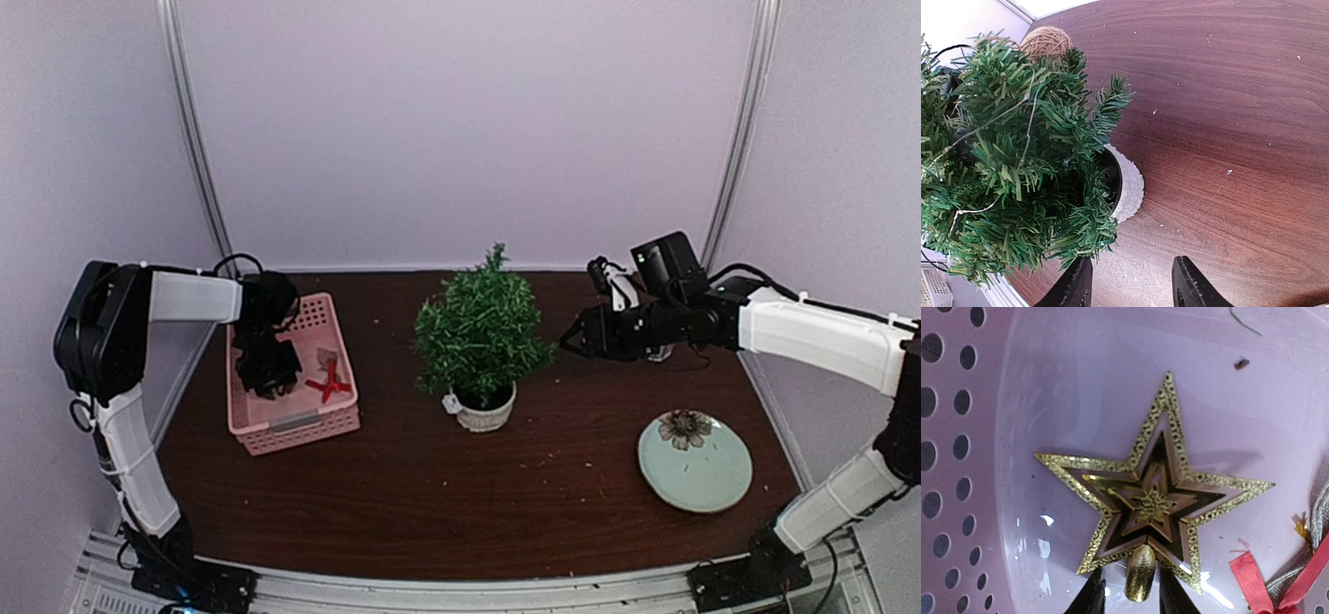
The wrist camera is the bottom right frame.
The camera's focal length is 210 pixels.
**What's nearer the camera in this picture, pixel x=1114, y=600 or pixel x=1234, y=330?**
Pixel x=1234, y=330.

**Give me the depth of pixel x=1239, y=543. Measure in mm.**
87 mm.

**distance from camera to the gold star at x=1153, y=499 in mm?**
82 mm.

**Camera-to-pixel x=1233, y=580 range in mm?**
92 mm.

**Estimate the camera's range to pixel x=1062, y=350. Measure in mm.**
67 mm.

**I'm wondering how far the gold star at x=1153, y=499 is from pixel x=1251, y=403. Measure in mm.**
54 mm.

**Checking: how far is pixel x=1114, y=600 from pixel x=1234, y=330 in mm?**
132 mm.

